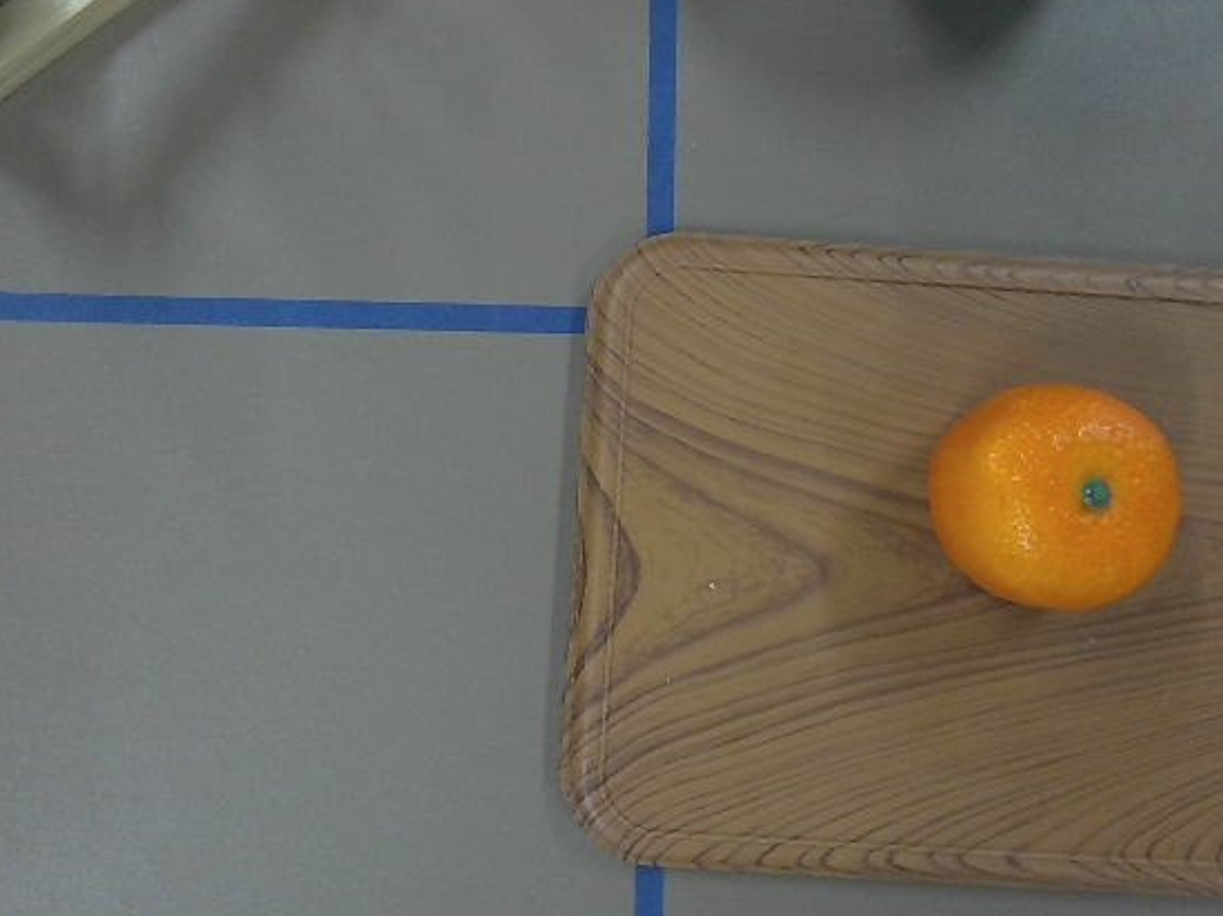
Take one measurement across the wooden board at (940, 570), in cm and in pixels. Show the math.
True size ≈ 21.3 cm
Endpoints: (923, 879), (959, 258)
Size in pixels = √((959 - 923)² + (879 - 258)²) = 622 px
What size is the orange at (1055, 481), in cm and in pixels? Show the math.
True size ≈ 6.9 cm
Endpoints: (1055, 385), (1055, 610)
Size in pixels = 610 - 385 = 225 px
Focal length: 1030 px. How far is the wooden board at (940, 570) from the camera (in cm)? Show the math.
Depth = focal length × true size / size in pixels = 1030 × 21.3 / 622 = 35.3 cm
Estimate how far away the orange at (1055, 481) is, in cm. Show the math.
Depth = focal length × true size / size in pixels = 1030 × 6.9 / 225 = 31.6 cm
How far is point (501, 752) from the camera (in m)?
0.358
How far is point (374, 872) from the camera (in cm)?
35.3
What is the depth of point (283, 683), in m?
0.359
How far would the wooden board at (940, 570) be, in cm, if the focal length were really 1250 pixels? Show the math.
Depth = focal length × true size / size in pixels = 1250 × 21.3 / 622 = 42.8 cm
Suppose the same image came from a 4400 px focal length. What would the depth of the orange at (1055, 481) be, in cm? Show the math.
Depth = focal length × true size / size in pixels = 4400 × 6.9 / 225 = 134.9 cm
